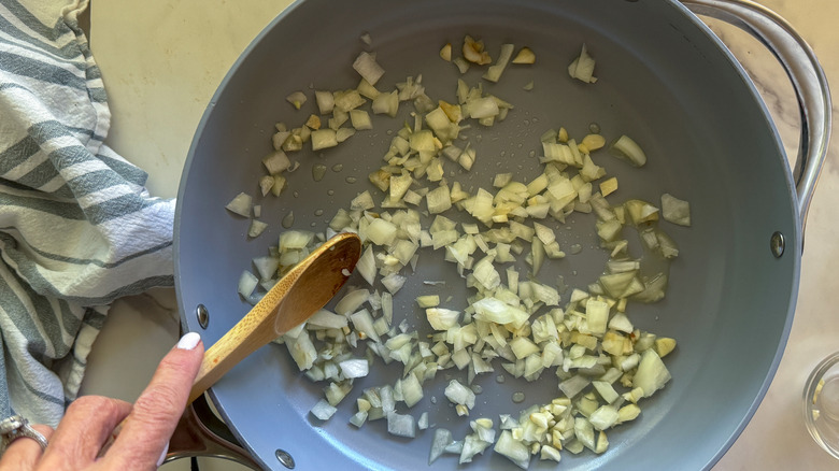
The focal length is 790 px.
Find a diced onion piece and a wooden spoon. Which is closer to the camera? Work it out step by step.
Diced onion piece: pixel (499, 312), depth ≈ 37.0 cm
Wooden spoon: pixel (276, 312), depth ≈ 33.2 cm
Depths: 33.2 < 37.0
Answer: wooden spoon
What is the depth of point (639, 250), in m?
0.383
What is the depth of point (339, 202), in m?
0.382
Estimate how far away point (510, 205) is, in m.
0.378
